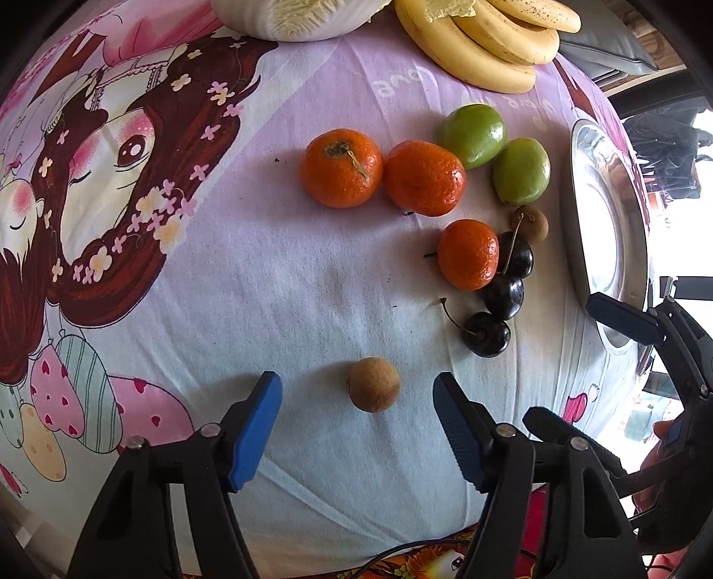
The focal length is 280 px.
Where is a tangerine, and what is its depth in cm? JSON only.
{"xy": [342, 163], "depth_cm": 10.4}
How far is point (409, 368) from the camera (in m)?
0.138
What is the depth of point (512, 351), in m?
0.159
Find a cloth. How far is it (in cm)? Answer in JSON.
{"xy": [169, 262], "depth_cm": 10.4}
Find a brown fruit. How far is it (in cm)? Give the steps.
Position in the image: (374, 382)
Endpoints: (348, 389), (400, 379)
Span in the image = sqrt((400 - 348)^2 + (389 - 379)^2) = 53 px
Real span: about 2.4 cm
Distance = focal length * real span / span in the image = 280 * 2.4 / 53 = 12.7 cm
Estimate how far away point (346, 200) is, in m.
0.114
